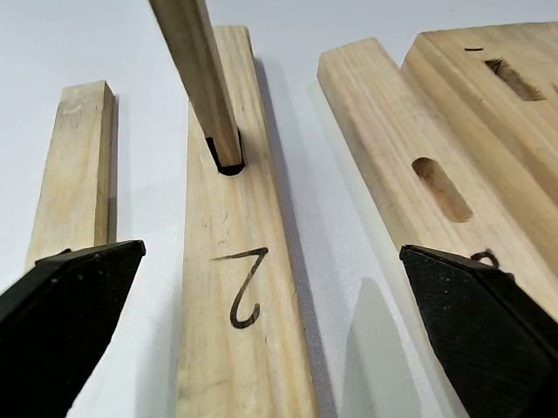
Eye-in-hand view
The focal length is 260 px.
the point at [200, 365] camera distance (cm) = 8.1
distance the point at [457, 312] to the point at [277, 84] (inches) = 6.2
